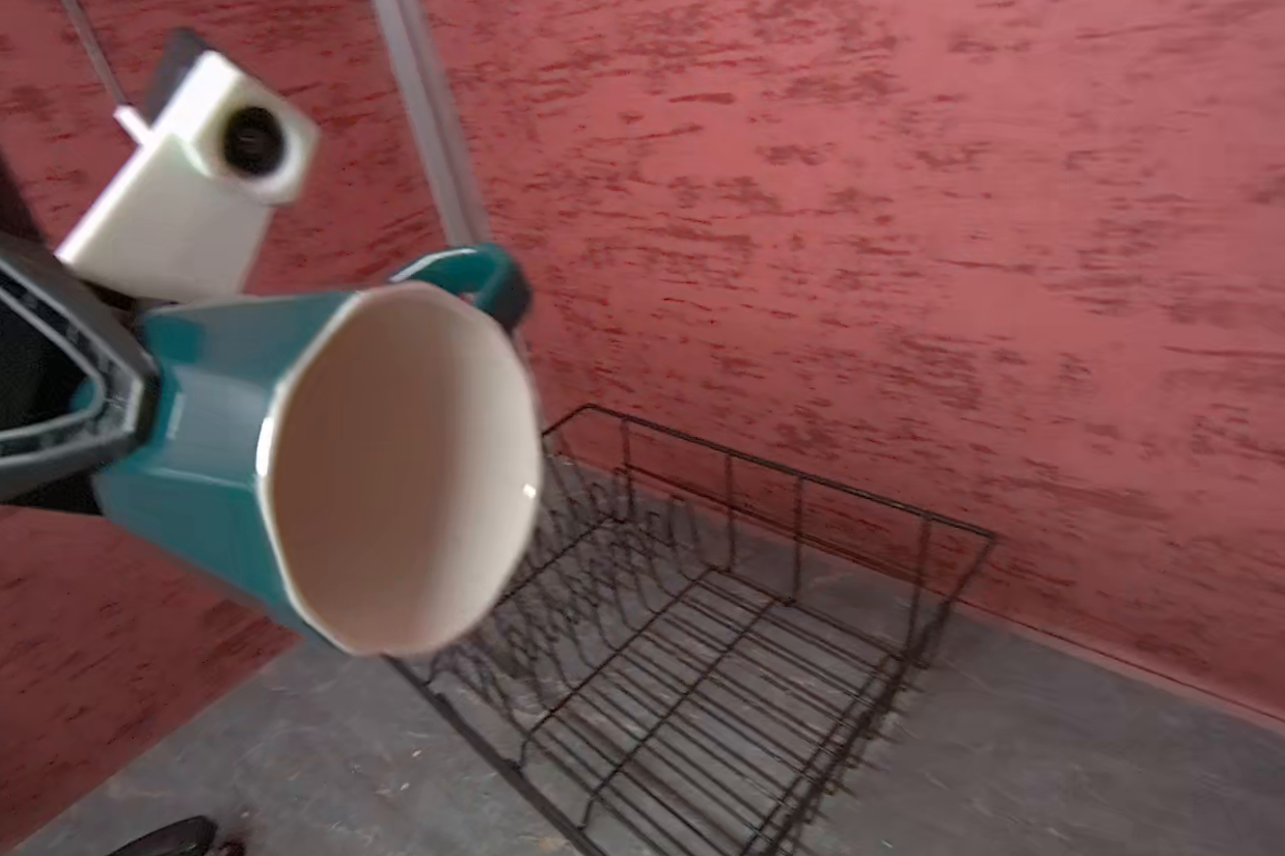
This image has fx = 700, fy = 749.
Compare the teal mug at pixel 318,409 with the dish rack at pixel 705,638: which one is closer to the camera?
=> the teal mug
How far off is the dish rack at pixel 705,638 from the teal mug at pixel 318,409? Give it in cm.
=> about 52.0 centimeters
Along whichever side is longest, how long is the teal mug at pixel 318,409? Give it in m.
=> about 0.115 meters
